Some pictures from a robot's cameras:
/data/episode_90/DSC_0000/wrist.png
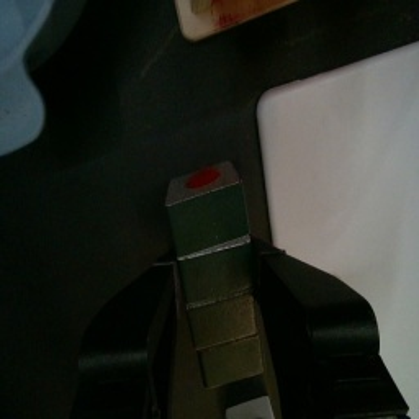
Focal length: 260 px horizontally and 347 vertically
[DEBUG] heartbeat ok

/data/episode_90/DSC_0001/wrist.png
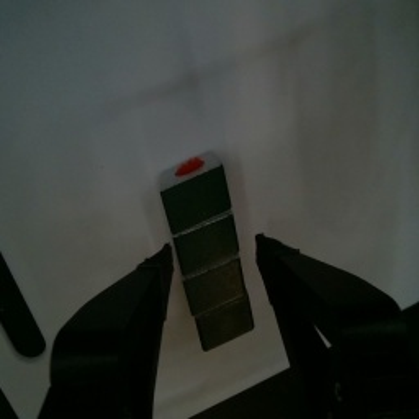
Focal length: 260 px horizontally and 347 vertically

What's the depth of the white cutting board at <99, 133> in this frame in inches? It's roughly 6 in from the lens.
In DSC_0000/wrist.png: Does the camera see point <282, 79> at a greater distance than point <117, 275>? nope
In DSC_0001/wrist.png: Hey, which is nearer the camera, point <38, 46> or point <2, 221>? Point <38, 46> is nearer the lens.
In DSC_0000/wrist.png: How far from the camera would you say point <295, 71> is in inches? It's about 5 in away.
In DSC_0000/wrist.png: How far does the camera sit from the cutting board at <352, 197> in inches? Maybe 6 in.
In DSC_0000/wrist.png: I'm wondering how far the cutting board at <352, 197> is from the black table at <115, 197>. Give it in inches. Estimated: 5 in.
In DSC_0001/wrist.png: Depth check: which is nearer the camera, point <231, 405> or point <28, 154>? point <28, 154>
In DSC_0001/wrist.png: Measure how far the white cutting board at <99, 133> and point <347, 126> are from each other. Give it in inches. approx 6 in
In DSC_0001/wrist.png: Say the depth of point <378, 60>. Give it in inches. Somewhere near 6 in.
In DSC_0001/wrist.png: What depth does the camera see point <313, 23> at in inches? I'd estimate 6 in.
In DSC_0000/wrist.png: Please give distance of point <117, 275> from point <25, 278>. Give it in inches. Approximately 2 in.
